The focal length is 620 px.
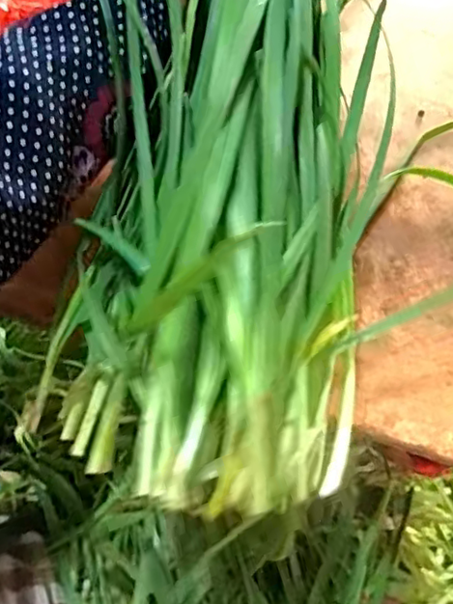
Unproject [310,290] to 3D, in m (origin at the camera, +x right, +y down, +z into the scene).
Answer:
(0.044, -0.007, 0.322)

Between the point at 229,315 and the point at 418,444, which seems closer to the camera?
the point at 229,315

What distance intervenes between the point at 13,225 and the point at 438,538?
0.726 m

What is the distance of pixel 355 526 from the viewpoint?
0.507 metres

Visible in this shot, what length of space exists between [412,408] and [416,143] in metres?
0.197

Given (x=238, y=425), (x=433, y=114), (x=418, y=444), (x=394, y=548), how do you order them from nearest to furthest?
(x=238, y=425), (x=418, y=444), (x=433, y=114), (x=394, y=548)

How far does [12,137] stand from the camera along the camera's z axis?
1.010 feet

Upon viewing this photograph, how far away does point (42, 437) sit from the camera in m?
0.607

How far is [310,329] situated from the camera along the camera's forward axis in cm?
32.3

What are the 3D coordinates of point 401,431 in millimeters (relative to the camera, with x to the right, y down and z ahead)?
(107, 77, 389)

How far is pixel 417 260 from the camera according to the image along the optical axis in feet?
1.395

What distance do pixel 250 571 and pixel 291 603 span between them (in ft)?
0.125

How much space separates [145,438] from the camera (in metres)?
0.314

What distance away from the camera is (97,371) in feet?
1.228

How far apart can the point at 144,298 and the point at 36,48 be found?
0.472 ft

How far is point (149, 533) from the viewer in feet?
1.552

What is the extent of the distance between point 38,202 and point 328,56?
7.31 inches

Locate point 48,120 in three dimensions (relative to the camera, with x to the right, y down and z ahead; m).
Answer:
(-0.092, -0.095, 0.313)

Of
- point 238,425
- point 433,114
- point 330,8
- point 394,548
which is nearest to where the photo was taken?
point 238,425

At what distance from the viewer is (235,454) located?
0.304 m

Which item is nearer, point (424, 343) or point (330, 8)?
point (330, 8)

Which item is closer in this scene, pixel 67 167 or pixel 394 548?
pixel 67 167

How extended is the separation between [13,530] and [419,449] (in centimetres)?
30.6
